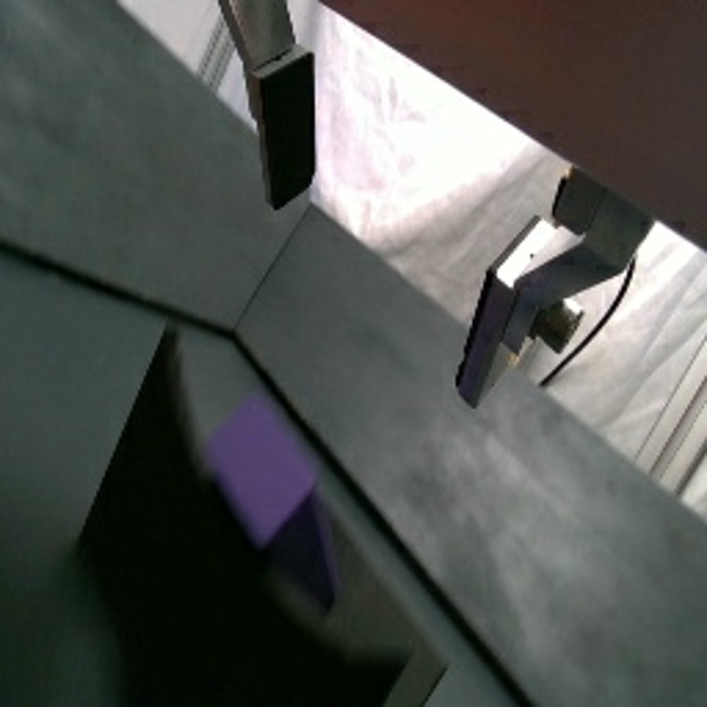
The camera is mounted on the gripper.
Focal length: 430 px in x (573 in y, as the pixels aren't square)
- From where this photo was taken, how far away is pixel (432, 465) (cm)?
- The distance from the camera to pixel (432, 465) is 37.5cm.
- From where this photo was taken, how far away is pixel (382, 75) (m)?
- The range from the camera to pixel (382, 75) is 0.701m.
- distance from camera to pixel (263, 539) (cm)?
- The range from the camera to pixel (263, 539) is 11.9cm.
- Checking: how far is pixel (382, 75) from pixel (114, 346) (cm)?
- The distance from pixel (382, 75) to pixel (114, 346) is 56.8cm.
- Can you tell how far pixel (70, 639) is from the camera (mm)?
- From the viewpoint of this photo, pixel (70, 639) is 140mm away.
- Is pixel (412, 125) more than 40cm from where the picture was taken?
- Yes.
